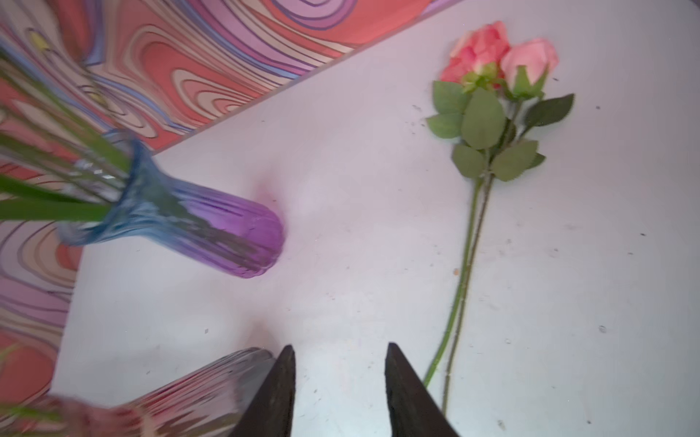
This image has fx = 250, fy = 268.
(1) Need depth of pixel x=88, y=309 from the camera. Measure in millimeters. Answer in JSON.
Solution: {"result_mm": 520}
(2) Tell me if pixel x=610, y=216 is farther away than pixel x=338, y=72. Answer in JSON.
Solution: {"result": false}
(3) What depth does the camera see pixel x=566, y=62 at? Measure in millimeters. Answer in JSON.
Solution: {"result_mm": 303}
